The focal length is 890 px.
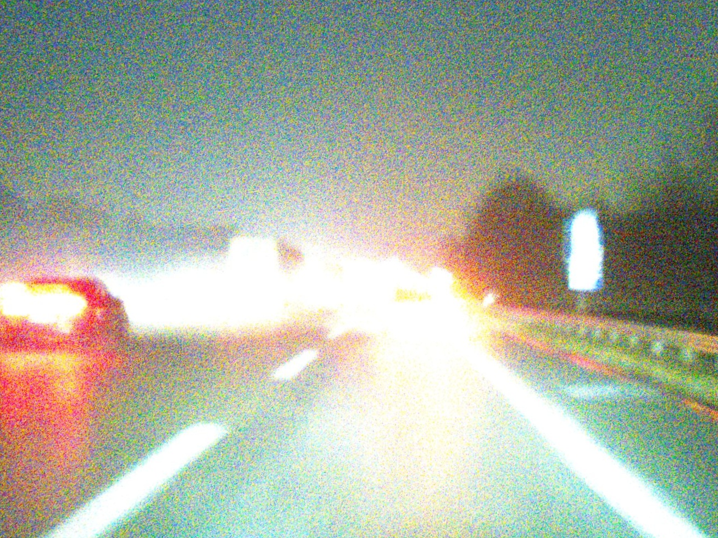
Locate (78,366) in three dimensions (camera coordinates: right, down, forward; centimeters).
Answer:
(-510, 170, 1652)

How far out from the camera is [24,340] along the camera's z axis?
19.0 m

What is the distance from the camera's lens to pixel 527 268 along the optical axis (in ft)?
105

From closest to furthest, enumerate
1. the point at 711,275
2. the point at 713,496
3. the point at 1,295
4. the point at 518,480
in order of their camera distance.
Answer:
the point at 713,496 < the point at 518,480 < the point at 1,295 < the point at 711,275

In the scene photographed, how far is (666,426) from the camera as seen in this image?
32.3 feet

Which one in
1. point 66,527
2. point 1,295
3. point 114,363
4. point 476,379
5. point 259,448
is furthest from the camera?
point 1,295

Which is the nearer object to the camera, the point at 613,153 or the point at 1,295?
the point at 1,295

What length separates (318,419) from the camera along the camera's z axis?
1037 cm

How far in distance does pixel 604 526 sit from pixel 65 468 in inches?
176

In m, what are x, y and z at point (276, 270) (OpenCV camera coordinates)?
(-4.33, 0.08, 47.35)

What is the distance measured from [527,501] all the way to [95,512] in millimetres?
3021

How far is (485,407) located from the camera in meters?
11.2

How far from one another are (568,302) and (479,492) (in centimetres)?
2584

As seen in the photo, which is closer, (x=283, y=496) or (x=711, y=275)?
(x=283, y=496)

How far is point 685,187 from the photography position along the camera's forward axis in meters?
25.1

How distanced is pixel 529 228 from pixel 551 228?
797 mm

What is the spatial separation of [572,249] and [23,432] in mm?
24986

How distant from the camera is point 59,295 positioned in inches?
757

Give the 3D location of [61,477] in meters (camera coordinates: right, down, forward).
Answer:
(-2.35, 1.58, 7.17)

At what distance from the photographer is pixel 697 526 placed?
224 inches

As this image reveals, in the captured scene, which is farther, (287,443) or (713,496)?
(287,443)

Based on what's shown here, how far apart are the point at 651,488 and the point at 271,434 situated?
4014 mm

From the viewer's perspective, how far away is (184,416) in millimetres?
10420
